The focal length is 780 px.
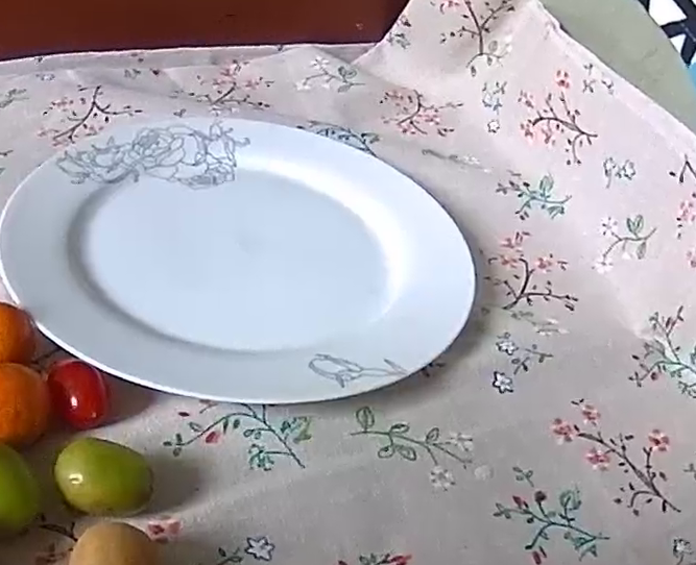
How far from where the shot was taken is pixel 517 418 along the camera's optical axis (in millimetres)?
292

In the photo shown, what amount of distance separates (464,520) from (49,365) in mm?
158

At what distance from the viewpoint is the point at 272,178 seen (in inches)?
15.11

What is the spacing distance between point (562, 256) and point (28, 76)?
0.315 metres

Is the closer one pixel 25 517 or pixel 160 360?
pixel 25 517

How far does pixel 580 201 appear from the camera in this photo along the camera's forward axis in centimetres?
40.4

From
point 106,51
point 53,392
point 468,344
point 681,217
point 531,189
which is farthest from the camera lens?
point 106,51

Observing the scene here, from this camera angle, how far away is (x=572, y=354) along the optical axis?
1.058ft

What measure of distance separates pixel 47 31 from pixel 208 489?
0.324 metres

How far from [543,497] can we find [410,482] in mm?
50

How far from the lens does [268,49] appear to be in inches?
19.17

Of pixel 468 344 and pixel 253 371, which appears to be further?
pixel 468 344

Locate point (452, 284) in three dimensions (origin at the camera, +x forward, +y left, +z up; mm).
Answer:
(329, -44, 0)

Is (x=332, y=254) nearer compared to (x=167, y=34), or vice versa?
(x=332, y=254)

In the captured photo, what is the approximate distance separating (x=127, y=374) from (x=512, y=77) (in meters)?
0.302

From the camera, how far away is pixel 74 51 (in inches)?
17.60

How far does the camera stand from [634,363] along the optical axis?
13.04 inches

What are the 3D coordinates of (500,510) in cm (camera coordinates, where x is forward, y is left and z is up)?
(25.4, -5.3, -7.5)

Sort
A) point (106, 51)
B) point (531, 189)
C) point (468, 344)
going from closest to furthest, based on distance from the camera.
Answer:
1. point (468, 344)
2. point (531, 189)
3. point (106, 51)

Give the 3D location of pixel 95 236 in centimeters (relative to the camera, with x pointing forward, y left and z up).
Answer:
(32.2, 10.7, 2.2)

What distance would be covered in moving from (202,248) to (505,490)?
0.161 meters

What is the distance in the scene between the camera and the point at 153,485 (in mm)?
235

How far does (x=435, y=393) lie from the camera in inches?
11.52
